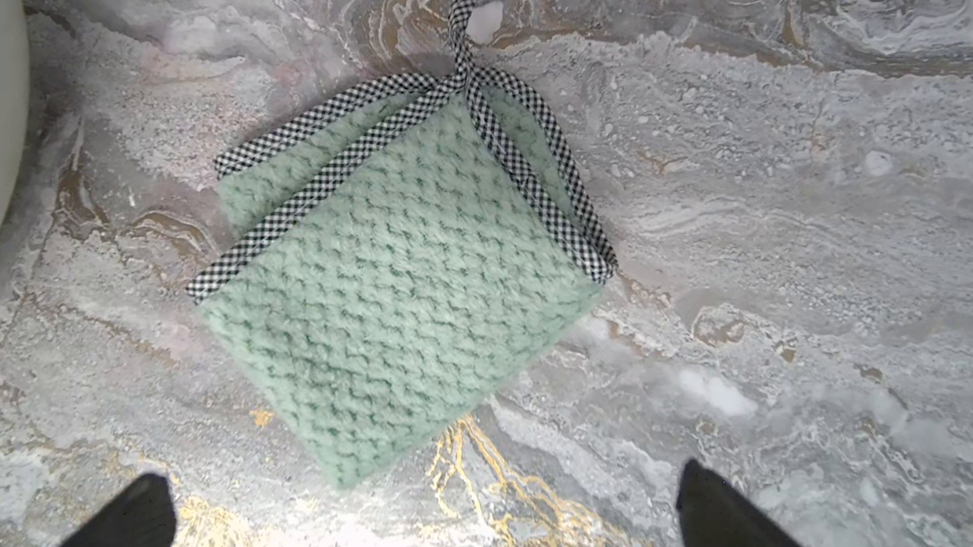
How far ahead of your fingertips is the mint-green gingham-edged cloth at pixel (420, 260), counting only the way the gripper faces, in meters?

0.117

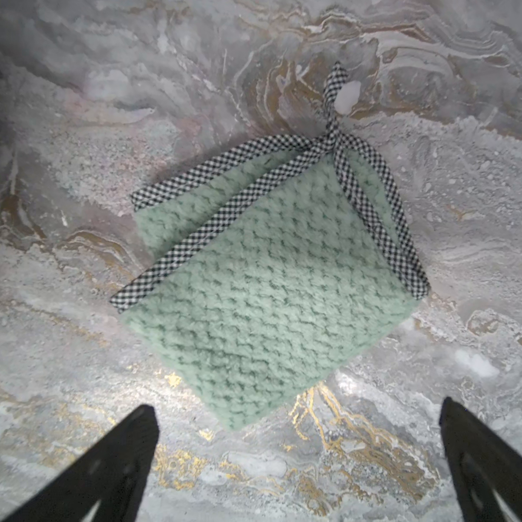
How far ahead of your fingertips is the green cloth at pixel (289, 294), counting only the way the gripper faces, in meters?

0.074

